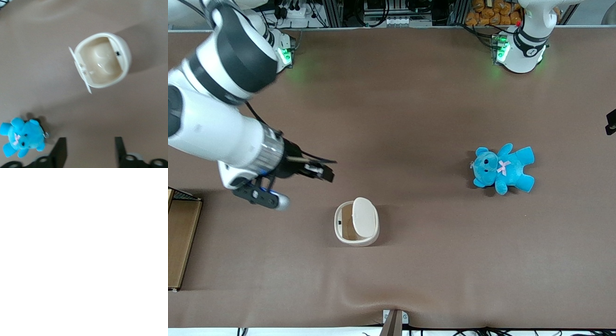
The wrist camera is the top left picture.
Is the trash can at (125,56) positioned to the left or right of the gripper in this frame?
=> right
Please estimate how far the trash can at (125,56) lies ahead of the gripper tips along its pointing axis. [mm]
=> 225 mm
